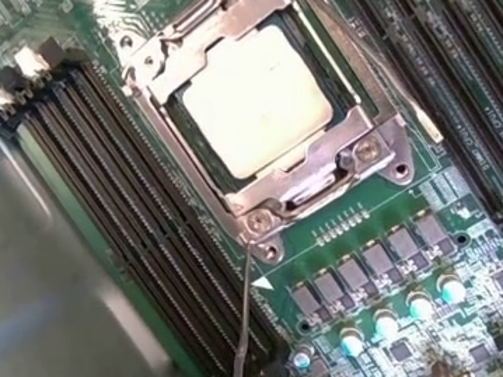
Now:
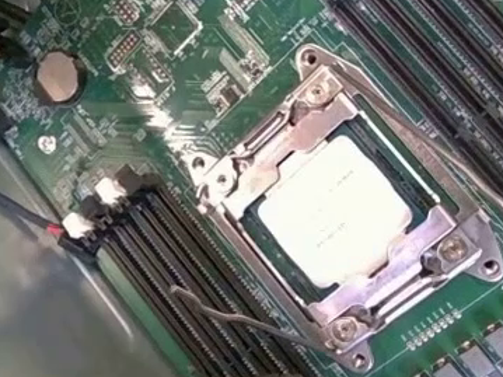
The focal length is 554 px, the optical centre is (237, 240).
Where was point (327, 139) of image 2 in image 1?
[257, 27]
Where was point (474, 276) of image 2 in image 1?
[385, 179]
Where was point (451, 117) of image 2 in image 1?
[382, 17]
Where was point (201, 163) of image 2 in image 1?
[129, 42]
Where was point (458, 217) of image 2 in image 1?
[376, 120]
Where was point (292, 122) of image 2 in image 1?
[224, 6]
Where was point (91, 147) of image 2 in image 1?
[14, 15]
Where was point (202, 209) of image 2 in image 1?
[127, 91]
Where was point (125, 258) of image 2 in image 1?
[46, 137]
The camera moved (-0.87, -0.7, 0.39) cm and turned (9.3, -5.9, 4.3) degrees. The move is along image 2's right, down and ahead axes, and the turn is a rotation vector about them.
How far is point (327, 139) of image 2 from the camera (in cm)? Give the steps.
Same point in image 1: (257, 27)
Lens distortion: small
Without the rotation = (257, 27) rotated by (-9.3, 5.9, -4.3) degrees = (300, 121)
Shift in x = 300 - 327 = -27 px
Pixels from centre = 300 - 237 = 63 px
Depth = (focal length × move right - pixels from centre × move ahead) / shift = (554 × (-0.87) - 63 × 0.39) / (-27) = (-481.98 - 24.57) / (-27) = -506.55 / (-27) = 18.8 cm
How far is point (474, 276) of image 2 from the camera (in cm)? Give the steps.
Same point in image 1: (385, 179)
Lens distortion: small
Without the rotation = (385, 179) rotated by (-9.3, 5.9, -4.3) degrees = (445, 255)
Shift in x = 445 - 474 = -29 px
Pixels from centre = 445 - 237 = 208 px
Depth = (focal length × move right - pixels from centre × move ahead) / shift = (554 × (-0.87) - 208 × 0.39) / (-29) = (-481.98 - 81.12) / (-29) = -563.1 / (-29) = 19.4 cm
